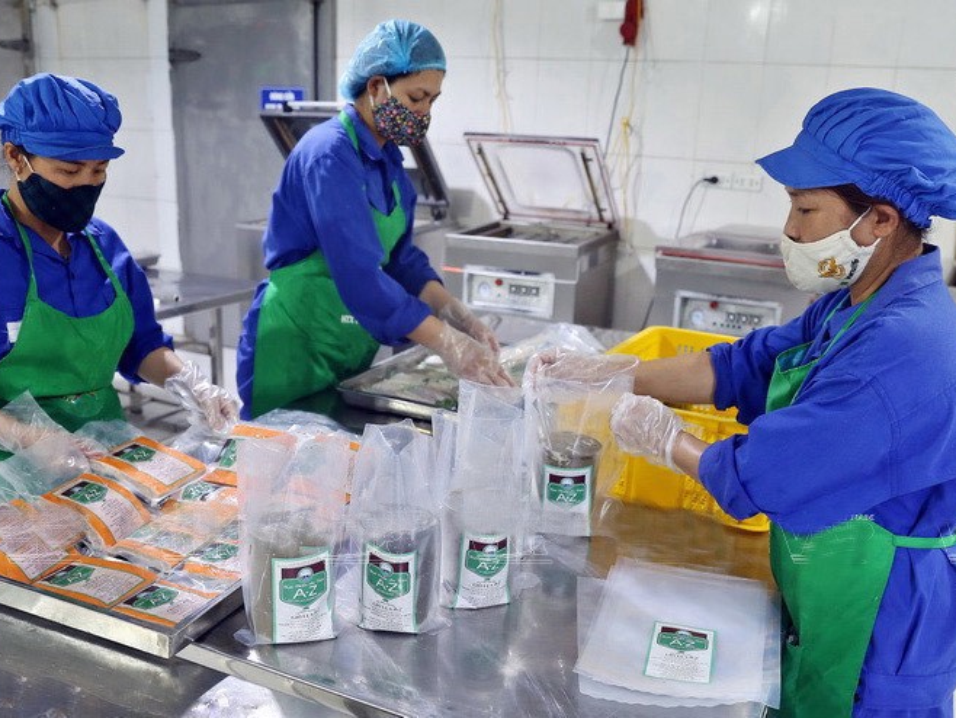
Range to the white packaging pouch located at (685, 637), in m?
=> ~1.487 meters
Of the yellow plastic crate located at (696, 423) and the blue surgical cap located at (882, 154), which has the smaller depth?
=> the blue surgical cap
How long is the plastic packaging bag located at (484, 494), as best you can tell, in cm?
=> ~29.9 centimeters
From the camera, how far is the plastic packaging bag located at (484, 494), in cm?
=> ~155.0 centimeters
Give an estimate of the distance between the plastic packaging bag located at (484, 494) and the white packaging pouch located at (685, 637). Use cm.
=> ~31.8 centimeters
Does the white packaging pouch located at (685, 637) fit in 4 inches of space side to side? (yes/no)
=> no
